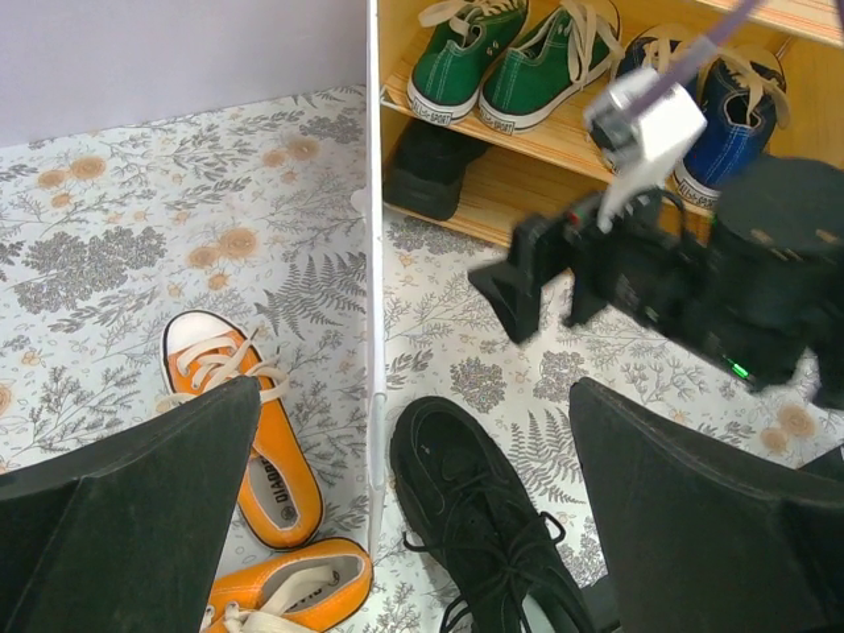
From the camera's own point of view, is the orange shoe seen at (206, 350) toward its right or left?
left
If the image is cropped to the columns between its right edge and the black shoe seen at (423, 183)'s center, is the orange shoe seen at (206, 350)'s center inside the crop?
no
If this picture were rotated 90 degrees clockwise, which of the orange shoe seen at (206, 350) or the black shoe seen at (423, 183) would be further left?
the orange shoe
